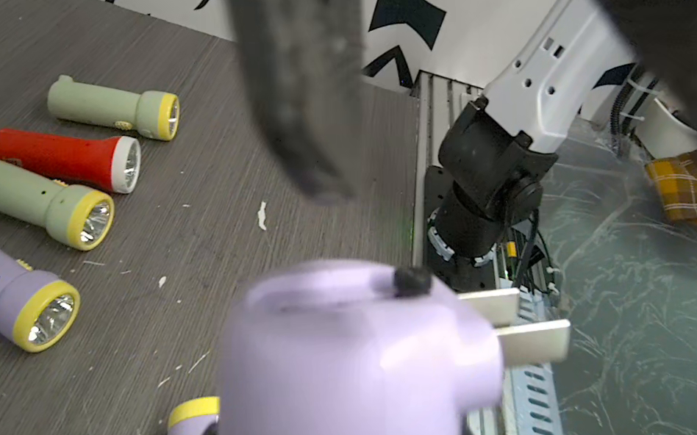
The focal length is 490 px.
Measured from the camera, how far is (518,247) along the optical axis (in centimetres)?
54.6

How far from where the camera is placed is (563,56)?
362 mm

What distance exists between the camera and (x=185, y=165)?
496 mm

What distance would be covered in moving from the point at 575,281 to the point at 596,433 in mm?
155

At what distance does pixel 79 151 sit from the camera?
41.4cm

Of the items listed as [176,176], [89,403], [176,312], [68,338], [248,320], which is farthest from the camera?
[176,176]

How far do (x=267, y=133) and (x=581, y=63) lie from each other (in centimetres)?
37.9

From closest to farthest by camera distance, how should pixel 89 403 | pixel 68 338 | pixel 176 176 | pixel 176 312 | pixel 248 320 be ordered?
pixel 248 320
pixel 89 403
pixel 68 338
pixel 176 312
pixel 176 176

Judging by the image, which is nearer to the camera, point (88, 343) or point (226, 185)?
point (88, 343)

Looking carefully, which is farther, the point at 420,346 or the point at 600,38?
the point at 600,38

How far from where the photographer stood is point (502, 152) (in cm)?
40.1

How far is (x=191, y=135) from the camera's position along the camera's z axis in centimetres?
52.8

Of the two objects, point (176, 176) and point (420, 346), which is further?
point (176, 176)

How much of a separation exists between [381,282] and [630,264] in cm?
59.1

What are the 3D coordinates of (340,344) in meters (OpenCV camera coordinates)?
(-0.001, 0.014, 0.063)

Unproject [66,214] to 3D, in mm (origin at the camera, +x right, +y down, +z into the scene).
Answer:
(-218, -4, 372)

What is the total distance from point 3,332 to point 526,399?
0.396m

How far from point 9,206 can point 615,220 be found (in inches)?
25.41

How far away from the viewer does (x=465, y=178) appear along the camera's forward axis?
42.3cm

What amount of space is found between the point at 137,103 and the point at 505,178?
0.356 metres

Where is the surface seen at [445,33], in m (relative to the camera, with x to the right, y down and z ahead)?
(0.141, -0.254, 0.706)

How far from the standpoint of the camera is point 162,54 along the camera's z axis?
0.613 m

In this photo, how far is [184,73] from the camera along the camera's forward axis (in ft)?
1.956
